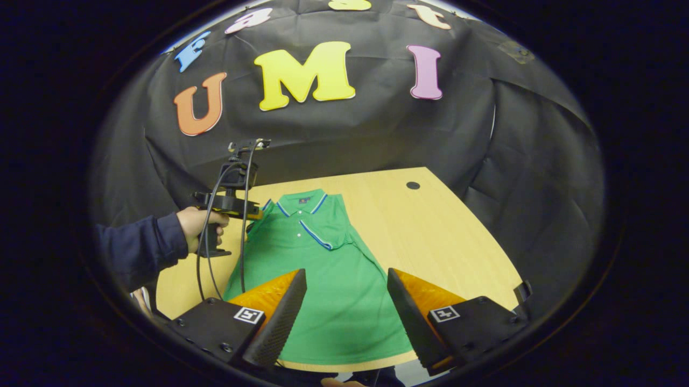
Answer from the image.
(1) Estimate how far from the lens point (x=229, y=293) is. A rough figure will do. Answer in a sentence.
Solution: It's 0.29m away.
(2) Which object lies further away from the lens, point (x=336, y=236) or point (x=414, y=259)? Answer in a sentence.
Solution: Point (x=336, y=236) is the more distant one.
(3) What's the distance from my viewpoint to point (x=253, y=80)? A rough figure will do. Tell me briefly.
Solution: Close to 0.41m.
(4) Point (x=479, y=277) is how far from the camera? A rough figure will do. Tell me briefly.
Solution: Maybe 0.28m.
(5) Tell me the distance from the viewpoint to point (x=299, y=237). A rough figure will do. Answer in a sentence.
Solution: The camera is 0.46m from point (x=299, y=237).
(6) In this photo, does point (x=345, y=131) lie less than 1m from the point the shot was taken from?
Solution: yes
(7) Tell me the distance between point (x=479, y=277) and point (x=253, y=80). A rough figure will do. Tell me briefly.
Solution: About 0.98m.
